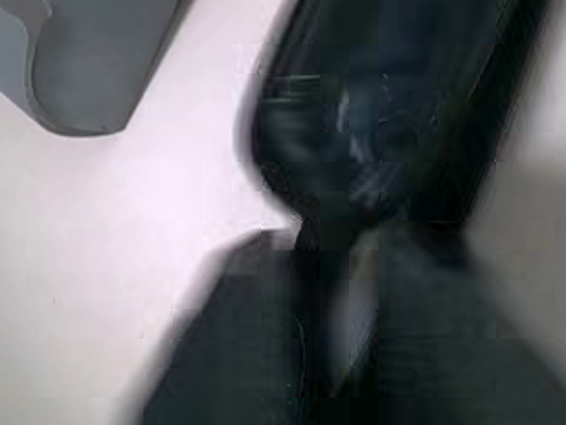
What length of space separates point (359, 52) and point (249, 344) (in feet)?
0.166

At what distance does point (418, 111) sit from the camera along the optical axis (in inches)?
3.77

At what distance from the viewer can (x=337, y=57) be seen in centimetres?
10.6

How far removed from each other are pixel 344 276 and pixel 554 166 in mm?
35

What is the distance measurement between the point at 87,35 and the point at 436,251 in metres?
0.088

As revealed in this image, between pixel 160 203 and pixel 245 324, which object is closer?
pixel 245 324

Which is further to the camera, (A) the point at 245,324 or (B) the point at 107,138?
(B) the point at 107,138

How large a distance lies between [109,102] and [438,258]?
0.091 meters

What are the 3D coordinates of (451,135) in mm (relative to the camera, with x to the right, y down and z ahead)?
(22, -10, 94)

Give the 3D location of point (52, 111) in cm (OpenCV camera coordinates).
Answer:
(-4.6, -2.0, 14.3)

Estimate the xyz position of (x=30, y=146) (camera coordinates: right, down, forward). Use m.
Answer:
(-0.061, -0.016, 0.173)

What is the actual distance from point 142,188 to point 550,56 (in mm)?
82

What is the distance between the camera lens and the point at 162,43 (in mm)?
157

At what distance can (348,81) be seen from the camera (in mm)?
104

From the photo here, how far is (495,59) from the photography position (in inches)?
3.73

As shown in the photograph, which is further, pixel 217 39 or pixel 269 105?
pixel 217 39

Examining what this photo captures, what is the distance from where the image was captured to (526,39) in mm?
104

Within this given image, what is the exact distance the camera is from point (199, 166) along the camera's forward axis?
0.469 feet

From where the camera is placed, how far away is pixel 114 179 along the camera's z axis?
15.5 centimetres

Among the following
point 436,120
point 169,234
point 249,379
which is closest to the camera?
point 249,379

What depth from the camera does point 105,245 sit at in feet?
0.497

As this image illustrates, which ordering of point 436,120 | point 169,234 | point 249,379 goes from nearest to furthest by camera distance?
point 249,379 < point 436,120 < point 169,234

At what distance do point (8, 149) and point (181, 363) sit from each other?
124 millimetres
